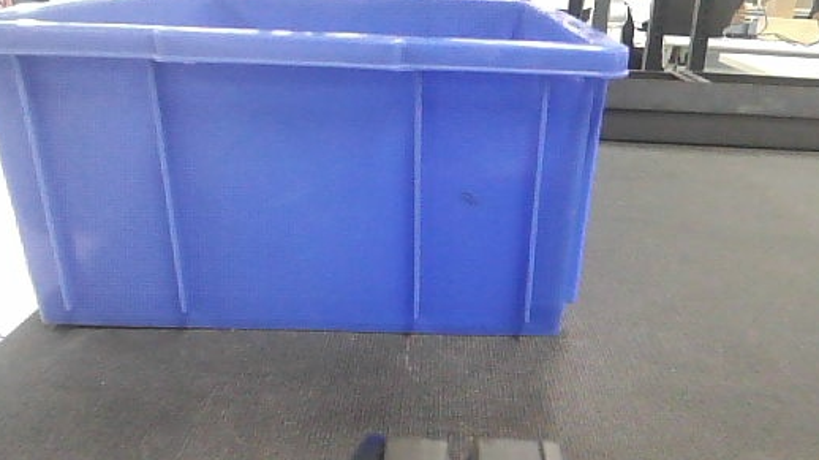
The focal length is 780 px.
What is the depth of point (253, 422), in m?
0.37
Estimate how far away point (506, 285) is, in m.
0.46
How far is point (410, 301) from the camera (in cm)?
46.0
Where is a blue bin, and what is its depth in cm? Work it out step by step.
Pixel: (231, 158)
Edge pixels: (1, 152), (593, 165)
Span in pixels = sqrt((593 - 1)**2 + (165 - 152)**2) = 592 px
Actual span ~ 31.2 cm
Distance from the camera = focal length * actual span / span in pixels = 780 * 31.2 / 592 = 41.1 cm
